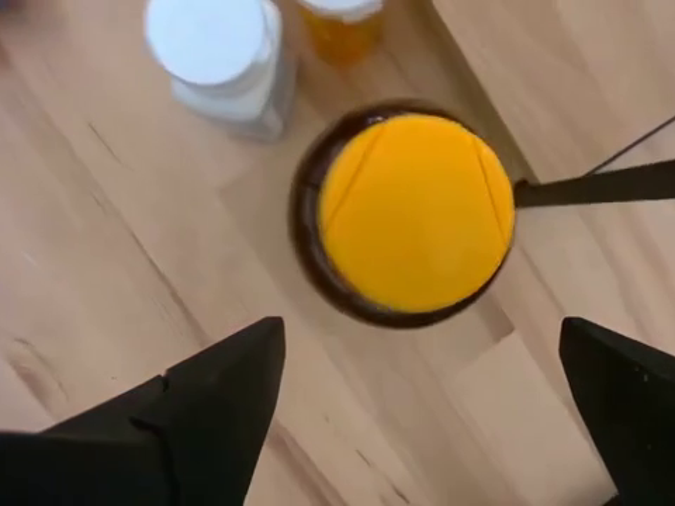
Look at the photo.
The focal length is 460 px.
If the photo were rotated 180 degrees, which side of the yellow cap at (414,194) would the white medicine bottle at (214,37) be on, right or left? -> right
Suppose the white medicine bottle at (214,37) were placed in the yellow cap at (414,194)'s spot. Would it appear larger in the camera image than it does now? -> yes
With the camera turned upside down around its lens axis, which side of the yellow cap at (414,194) would the white medicine bottle at (214,37) be on, left or right? -> right
Subtracting the camera distance of the yellow cap at (414,194) from that of the white medicine bottle at (214,37), is the result positive or negative? -> positive
